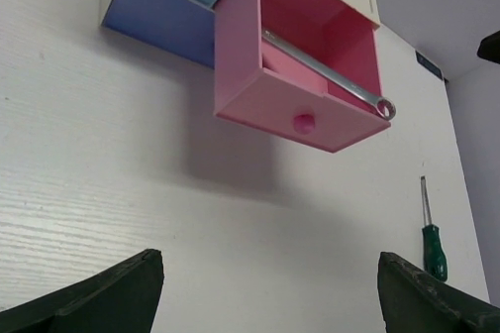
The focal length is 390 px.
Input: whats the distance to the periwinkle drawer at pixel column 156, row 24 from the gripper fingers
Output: approximately 0.322 metres
